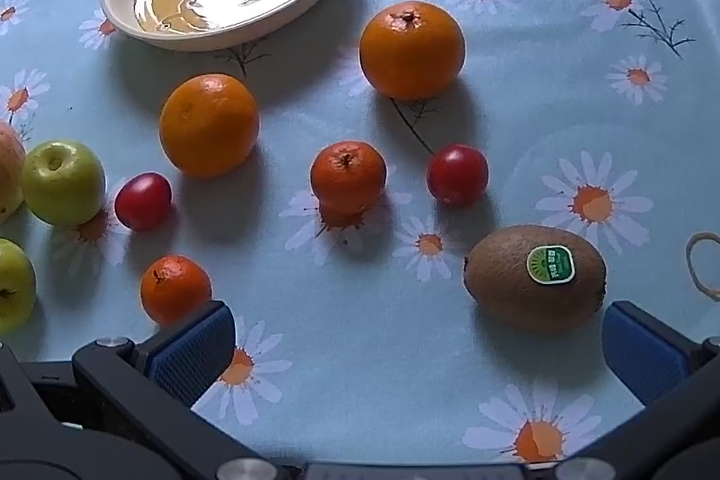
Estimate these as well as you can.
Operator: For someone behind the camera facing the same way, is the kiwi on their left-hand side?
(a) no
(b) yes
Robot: a
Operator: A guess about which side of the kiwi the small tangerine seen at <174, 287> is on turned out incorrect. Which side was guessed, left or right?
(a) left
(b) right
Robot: b
